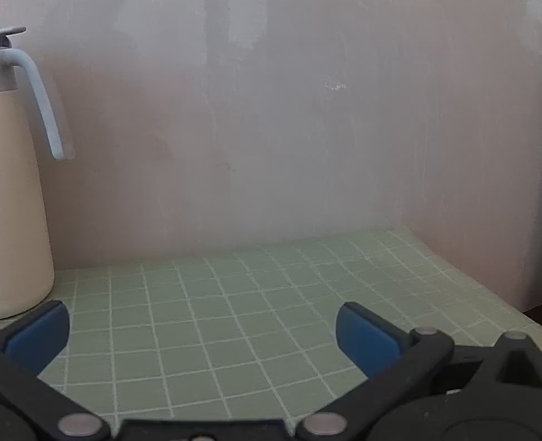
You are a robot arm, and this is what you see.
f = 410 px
depth at pixel (x=34, y=400) ... 5.7 centimeters
depth at pixel (x=105, y=262) ... 47.1 centimeters
depth at pixel (x=132, y=337) ... 32.9 centimeters
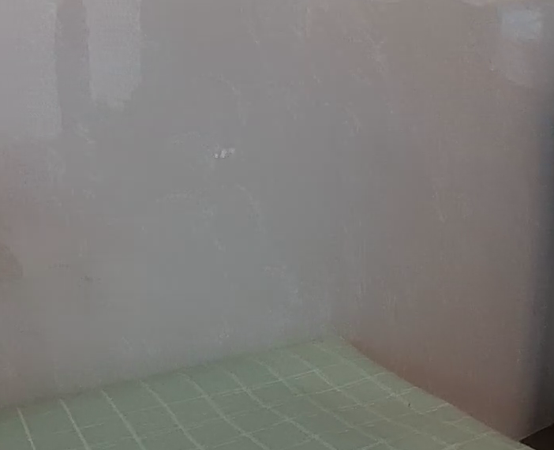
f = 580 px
depth at pixel (x=372, y=59) ... 64.4 centimeters
depth at pixel (x=44, y=338) ... 47.6 centimeters
depth at pixel (x=277, y=264) ... 59.5 centimeters
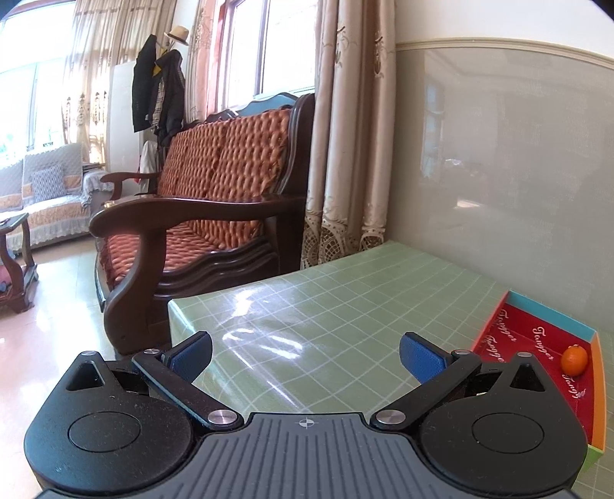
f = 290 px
depth at pixel (x=96, y=173) ... 185.3 centimeters
depth at pixel (x=104, y=151) ... 244.7 centimeters
depth at pixel (x=513, y=402) ... 5.5 centimeters
